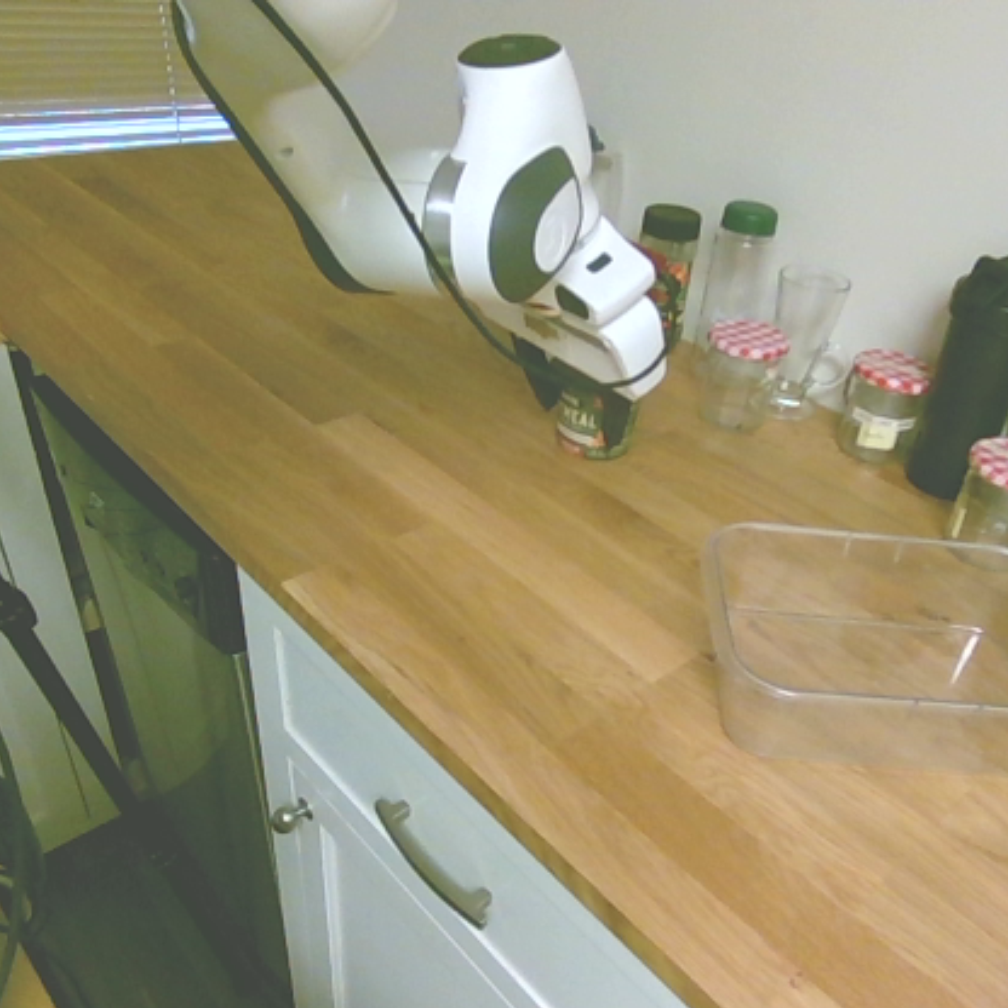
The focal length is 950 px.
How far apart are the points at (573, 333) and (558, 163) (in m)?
0.170
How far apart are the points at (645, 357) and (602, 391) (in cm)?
7.9
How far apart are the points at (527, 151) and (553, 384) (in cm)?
30.9
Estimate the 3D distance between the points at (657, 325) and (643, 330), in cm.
1.5
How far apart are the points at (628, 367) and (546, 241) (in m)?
0.145
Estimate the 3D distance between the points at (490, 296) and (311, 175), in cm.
12.8
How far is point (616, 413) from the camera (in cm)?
81.1
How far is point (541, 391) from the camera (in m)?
0.881
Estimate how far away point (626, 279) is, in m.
0.690
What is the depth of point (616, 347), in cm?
70.9
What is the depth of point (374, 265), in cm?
62.1
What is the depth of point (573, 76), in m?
0.614
